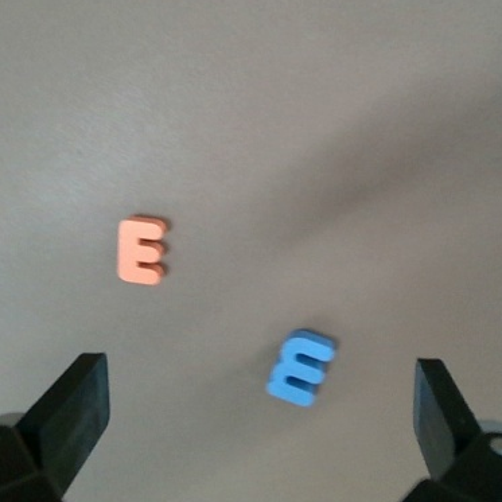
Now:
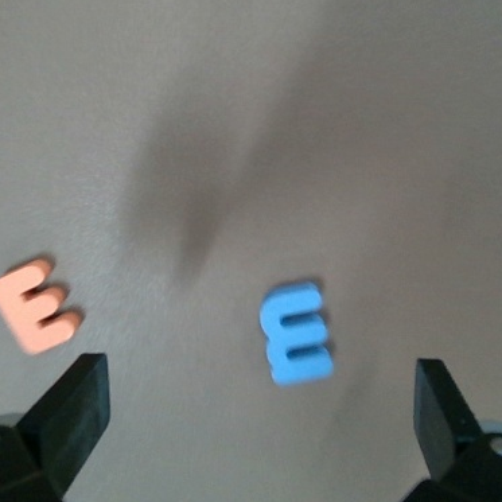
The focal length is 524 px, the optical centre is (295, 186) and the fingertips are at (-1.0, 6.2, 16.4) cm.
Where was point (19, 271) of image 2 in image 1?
[144, 223]
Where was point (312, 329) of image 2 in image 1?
[314, 371]
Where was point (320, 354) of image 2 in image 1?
[308, 390]
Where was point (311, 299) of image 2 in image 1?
[324, 352]
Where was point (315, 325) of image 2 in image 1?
[317, 370]
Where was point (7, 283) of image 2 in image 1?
[132, 227]
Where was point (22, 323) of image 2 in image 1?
[126, 257]
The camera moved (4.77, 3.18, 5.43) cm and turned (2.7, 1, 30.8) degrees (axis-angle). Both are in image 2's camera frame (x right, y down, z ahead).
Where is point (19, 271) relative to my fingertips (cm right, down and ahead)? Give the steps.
In image 1: (144, 223)
Lens distortion: small
Without the rotation = (144, 223) rotated by (-2.7, -1, -30.8) degrees = (181, 323)
Shift in x = 181 − 19 = 162 px
Pixels from centre = 181 − 295 = -114 px
Depth = (focal length × move right − pixels from centre × move ahead) / shift = (524 × 4.77 − (-114) × 5.43) / 162 = (2499.48 − (-619.02)) / 162 = 3118.5 / 162 = 19.2 cm
Right of the camera ≈ -10.2 cm
Down from the camera ≈ 3.2 cm
From the fingertips = (right, down, depth) − fingertips = (-10.2, 3.2, 19.2) − (-1.0, 6.2, 16.4) = (-9.2, -3.0, 2.8) cm
Between the fingers? no
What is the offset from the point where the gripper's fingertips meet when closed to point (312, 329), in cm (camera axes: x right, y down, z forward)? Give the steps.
In image 1: (314, 371)
Lens distortion: small
Without the rotation = (314, 371) rotated by (-2.7, -1, -30.8) degrees = (405, 363)
Shift in x = 405 − 312 = 93 px
Pixels from centre = 405 − 295 = 110 px
Depth = (focal length × move right − pixels from centre × move ahead) / shift = (524 × 4.77 − 110 × 5.43) / 93 = (2499.48 − 597.3) / 93 = 1902.18 / 93 = 20.5 cm
Right of the camera = (x − centre x) × depth / focal length = (312 − 295) × 20.5 / 524 = 0.7 cm
Down from the camera = (y − centre y) × depth / focal length = (329 − 186) × 20.5 / 524 = 5.6 cm
From the fingertips = (right, down, depth) − fingertips = (0.7, 5.6, 20.5) − (-1.0, 6.2, 16.4) = (1.7, -0.6, 4.1) cm
Between the fingers? no
